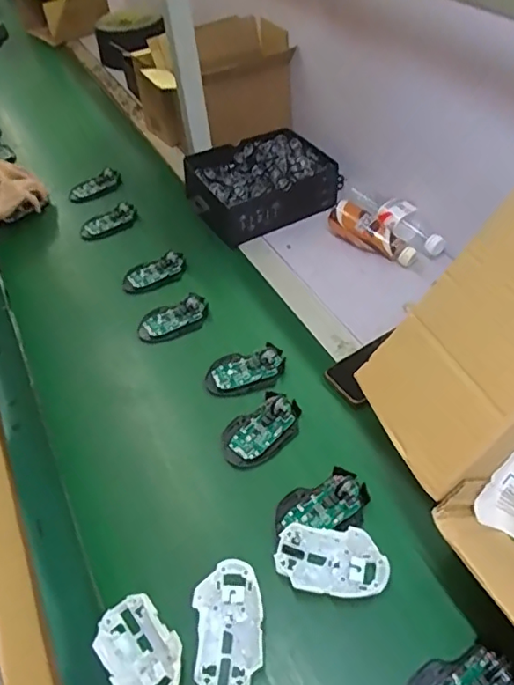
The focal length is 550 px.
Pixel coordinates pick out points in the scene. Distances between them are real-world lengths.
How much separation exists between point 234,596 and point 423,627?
18.9 centimetres

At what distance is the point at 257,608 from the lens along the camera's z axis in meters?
0.544

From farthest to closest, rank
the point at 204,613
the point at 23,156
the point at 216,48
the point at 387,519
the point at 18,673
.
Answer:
the point at 23,156 > the point at 216,48 > the point at 18,673 > the point at 387,519 > the point at 204,613

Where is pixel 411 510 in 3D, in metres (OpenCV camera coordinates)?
(0.171, 0.186, 0.609)

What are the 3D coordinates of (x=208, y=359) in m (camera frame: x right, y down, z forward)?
(-0.072, 0.025, 0.806)

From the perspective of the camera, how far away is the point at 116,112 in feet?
4.708

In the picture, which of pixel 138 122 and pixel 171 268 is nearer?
pixel 171 268

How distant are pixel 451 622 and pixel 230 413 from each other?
34.9 centimetres

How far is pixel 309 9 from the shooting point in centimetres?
99.5

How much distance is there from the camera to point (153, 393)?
2.573 feet

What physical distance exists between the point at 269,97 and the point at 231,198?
1.265ft

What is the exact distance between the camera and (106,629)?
0.554 m

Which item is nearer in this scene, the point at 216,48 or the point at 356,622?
the point at 356,622

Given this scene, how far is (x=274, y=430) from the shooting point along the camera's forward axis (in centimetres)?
70.2

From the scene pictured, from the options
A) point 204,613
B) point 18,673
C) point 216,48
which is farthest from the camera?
point 216,48

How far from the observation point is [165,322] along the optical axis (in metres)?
0.854

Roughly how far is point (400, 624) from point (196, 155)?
82.3 cm

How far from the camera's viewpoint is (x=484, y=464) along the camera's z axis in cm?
47.8

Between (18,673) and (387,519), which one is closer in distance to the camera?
(387,519)

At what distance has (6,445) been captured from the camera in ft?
2.374

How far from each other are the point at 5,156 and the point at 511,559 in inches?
50.90

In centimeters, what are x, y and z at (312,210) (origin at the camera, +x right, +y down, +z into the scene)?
(10.2, -24.0, 99.9)

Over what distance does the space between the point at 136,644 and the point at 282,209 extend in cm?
70.6
